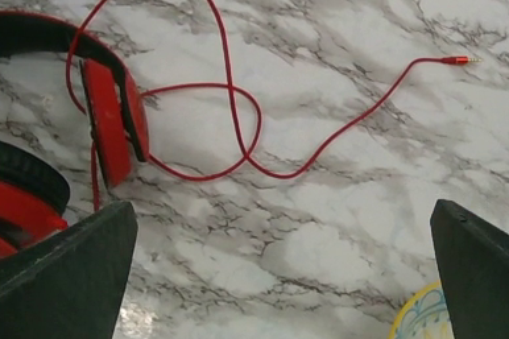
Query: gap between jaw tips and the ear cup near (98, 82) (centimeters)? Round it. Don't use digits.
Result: twenty-one centimetres
